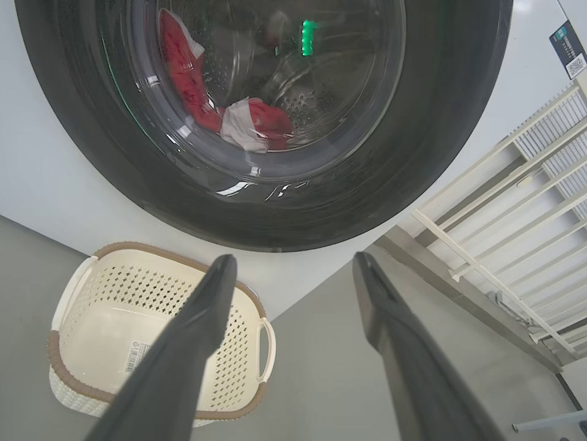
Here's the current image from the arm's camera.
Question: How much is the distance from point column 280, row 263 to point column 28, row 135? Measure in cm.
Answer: Somewhere around 40.0 centimeters.

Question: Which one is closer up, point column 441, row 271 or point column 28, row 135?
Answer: Point column 28, row 135 is in front.

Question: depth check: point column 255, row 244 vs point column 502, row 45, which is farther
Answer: Point column 255, row 244 is the farther one.

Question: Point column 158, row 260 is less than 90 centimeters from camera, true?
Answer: Yep.

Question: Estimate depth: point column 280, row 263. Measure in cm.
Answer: Roughly 51.4 centimeters from the viewpoint.

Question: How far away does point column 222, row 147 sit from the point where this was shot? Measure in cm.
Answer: Point column 222, row 147 sits about 42.4 centimeters away.

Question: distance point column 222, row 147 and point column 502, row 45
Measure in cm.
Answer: Straight line: 34.3 centimeters.

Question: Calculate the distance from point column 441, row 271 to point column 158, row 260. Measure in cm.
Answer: About 139.2 centimeters, straight-line.

